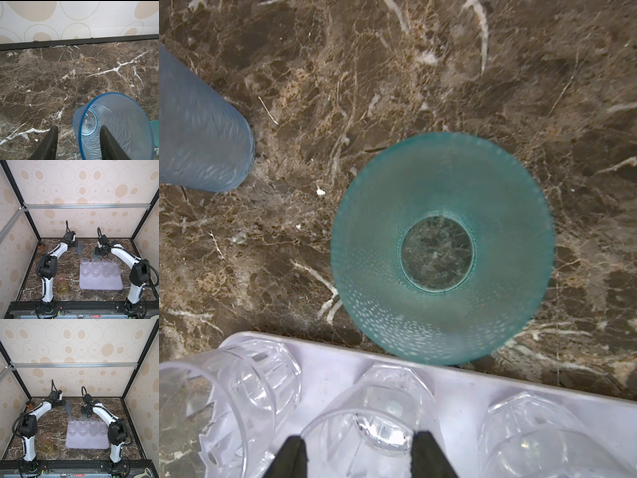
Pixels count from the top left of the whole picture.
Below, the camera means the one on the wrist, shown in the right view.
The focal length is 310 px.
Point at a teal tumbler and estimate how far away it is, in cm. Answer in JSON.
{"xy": [442, 249], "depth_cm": 22.3}
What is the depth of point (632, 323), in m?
0.197
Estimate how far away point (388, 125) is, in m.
0.229
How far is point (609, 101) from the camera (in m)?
0.194
